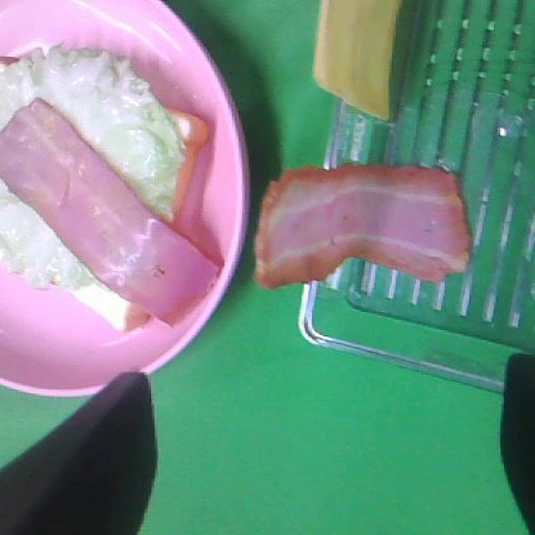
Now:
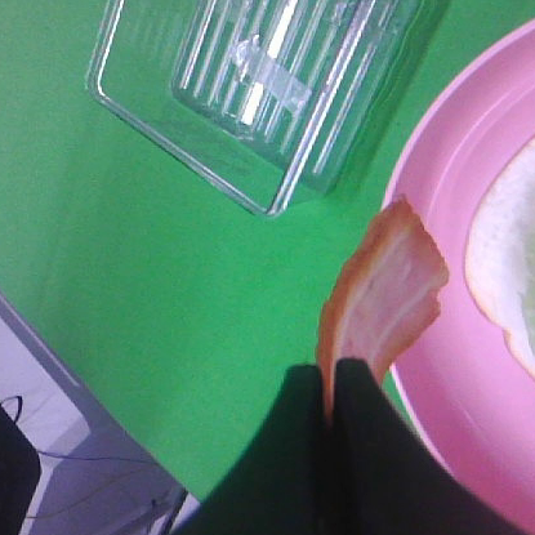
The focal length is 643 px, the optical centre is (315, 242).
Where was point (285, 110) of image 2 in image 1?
out of view
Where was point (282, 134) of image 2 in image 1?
out of view
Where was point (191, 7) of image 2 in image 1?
out of view
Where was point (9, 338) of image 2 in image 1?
out of view
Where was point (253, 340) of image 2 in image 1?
out of view
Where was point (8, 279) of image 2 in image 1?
out of view
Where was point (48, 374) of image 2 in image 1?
out of view
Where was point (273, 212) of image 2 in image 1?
out of view
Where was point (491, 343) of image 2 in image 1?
out of view
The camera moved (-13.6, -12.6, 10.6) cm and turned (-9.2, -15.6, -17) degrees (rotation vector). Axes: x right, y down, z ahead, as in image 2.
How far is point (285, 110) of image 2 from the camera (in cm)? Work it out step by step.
In image 1: out of view, so can't triangulate
Depth ≈ 31.9 cm
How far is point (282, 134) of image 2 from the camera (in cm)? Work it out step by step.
In image 1: out of view, so can't triangulate
Depth ≈ 32.2 cm
